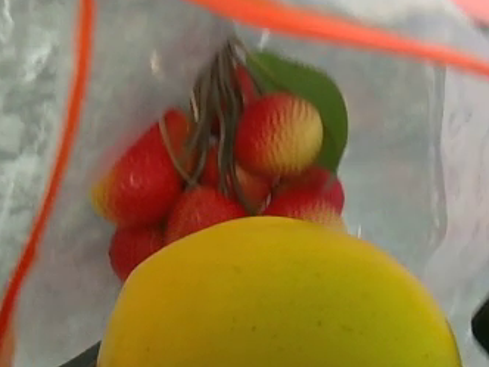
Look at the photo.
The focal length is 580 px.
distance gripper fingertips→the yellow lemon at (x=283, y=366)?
The fingertips are 6.6 centimeters from the yellow lemon at (x=283, y=366).
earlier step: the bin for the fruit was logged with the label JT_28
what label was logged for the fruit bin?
it was JT_28
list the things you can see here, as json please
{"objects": ["red and yellow fruit", "brown stems", "green leaf", "rounded yellow object", "orange strips", "pale grey surface"]}
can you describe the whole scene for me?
a bunch of small red and yellow fruit with brown stems and a green leaf sits on a pale, shiny, plastic-looking surface. a big rounded yellow object fills the bottom of the view and covers part of the bunch. blurry orange strips run along the left and across the top.
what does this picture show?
a smooth yellow object up close in front of a bunch of red and yellow fruit with stems and a green leaf, on a pale grey surface.
